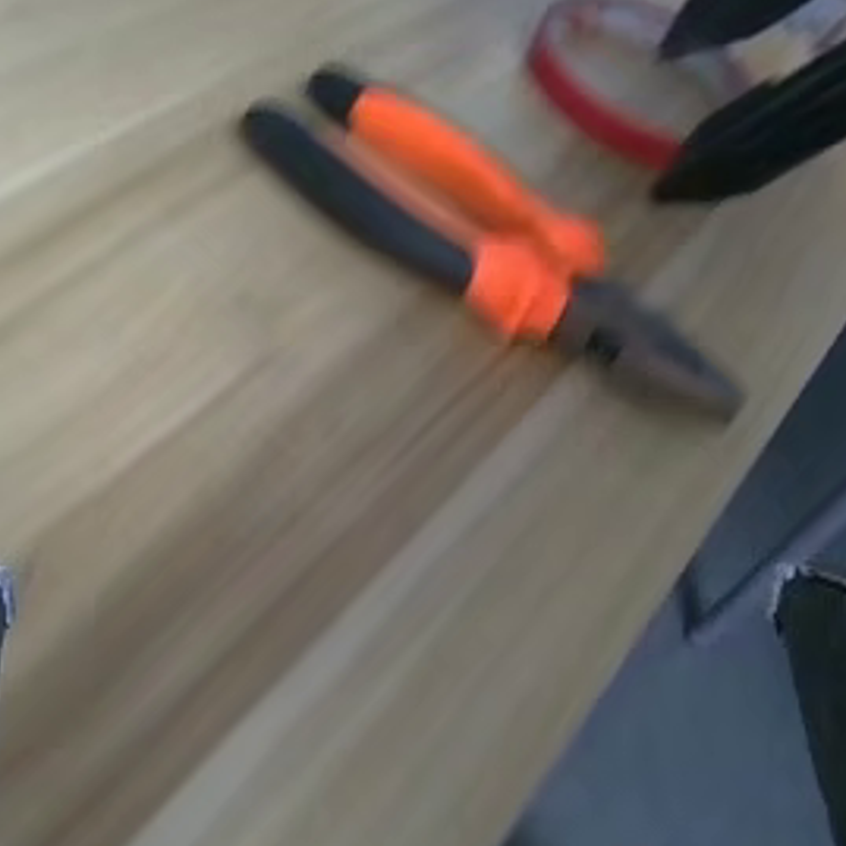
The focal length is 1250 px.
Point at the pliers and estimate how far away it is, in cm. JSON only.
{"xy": [391, 168], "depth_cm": 36.6}
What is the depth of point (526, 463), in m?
0.310
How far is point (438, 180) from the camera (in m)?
0.361
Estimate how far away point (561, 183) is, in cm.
38.8
